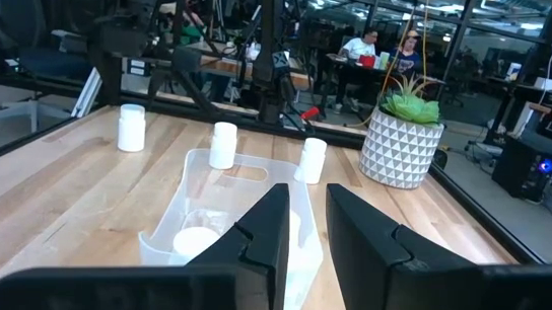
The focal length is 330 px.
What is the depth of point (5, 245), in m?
0.308
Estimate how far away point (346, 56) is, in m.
3.534
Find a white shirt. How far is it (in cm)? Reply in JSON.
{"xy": [358, 49], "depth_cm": 351.4}
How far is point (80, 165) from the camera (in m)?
0.472
